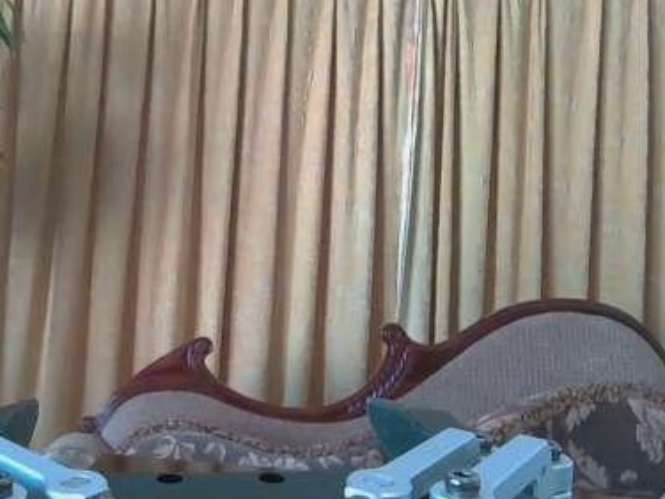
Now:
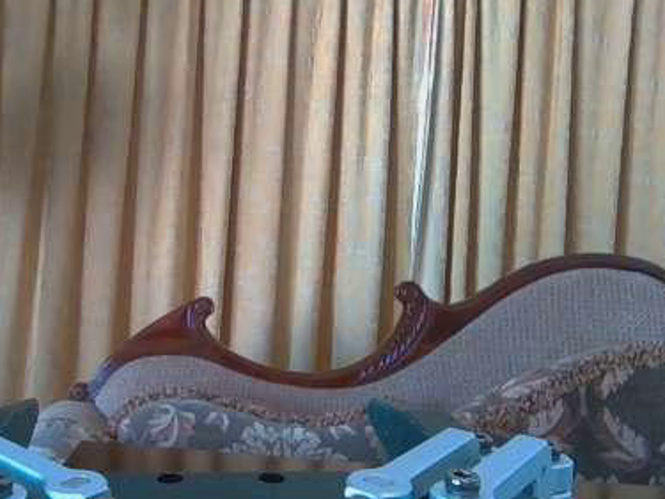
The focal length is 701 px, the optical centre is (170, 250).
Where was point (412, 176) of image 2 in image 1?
[397, 225]
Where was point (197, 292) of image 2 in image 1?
[197, 332]
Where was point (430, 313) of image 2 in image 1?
[411, 353]
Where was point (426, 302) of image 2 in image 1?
[408, 343]
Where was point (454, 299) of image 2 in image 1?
[438, 339]
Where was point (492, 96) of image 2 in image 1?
[470, 152]
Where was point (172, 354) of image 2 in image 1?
[174, 389]
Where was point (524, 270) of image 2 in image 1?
[499, 313]
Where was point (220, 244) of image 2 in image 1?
[219, 287]
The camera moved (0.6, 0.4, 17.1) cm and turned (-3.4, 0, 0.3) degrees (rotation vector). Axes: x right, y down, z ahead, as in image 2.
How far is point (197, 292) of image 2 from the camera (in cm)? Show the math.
In image 1: (197, 332)
Lens distortion: small
Without the rotation = (197, 332) rotated by (3.4, 0, -0.3) degrees = (197, 290)
Parallax in y = 290 − 292 = -2 px, too small to triangulate
Depth by eye ≈ 247.0 cm
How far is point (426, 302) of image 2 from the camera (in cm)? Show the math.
In image 1: (408, 343)
Lens distortion: small
Without the rotation = (408, 343) rotated by (3.4, 0, -0.3) degrees = (407, 300)
Parallax in x = 407 − 426 = -19 px
Pixels from centre = 407 − 170 = 237 px
Depth = (focal length × move right − pixels from centre × move ahead) ÷ parallax = (701 × 0.6 − 237 × 17.1) ÷ (-19) = (420.6 − 4052.7) ÷ (-19) = -3632.1 ÷ (-19) = 191.2 cm
